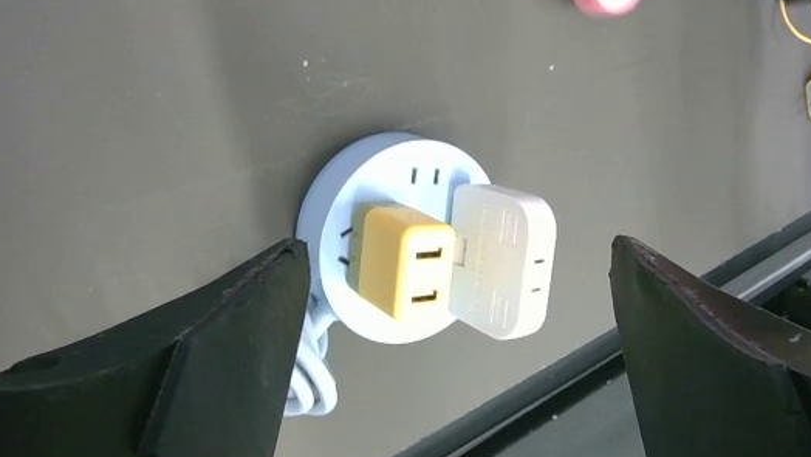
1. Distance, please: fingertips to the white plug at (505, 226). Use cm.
11.7 cm.
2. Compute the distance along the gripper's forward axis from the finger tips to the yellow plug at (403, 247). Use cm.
4.8 cm.
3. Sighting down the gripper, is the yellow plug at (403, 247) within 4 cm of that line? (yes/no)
No.
